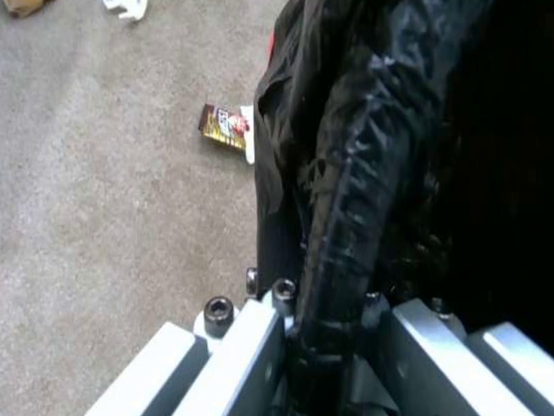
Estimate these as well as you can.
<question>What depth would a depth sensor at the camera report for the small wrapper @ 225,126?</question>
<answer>roughly 21.9 inches</answer>
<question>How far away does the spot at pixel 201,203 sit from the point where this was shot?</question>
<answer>roughly 20.2 inches</answer>
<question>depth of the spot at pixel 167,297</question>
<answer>roughly 17.5 inches</answer>
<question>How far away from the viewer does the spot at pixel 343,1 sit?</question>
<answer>roughly 3.1 inches</answer>
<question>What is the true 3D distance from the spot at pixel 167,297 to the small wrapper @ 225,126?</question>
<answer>roughly 9.0 inches</answer>
